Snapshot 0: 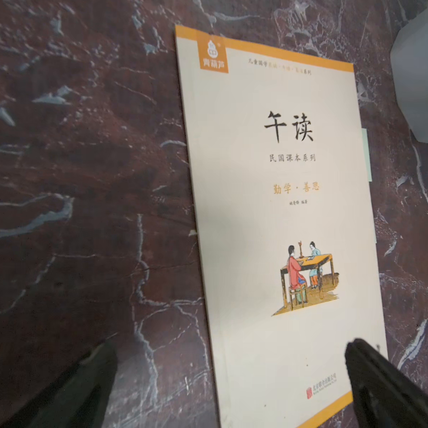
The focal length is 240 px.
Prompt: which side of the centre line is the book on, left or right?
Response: right

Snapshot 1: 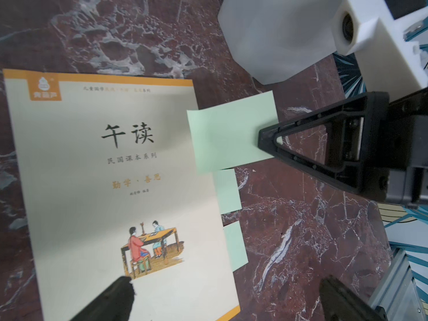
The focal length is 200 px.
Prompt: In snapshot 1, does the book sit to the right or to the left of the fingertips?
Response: left

